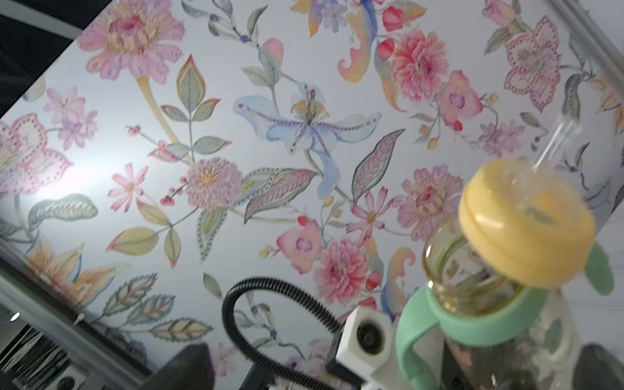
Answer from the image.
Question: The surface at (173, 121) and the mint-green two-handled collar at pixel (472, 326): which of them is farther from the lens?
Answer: The surface at (173, 121) is more distant.

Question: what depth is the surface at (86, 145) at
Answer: It's about 29.9in away.

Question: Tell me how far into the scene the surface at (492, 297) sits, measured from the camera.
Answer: The depth is 6.7in.

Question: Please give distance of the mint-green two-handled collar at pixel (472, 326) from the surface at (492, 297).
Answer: Close to 0.6in.

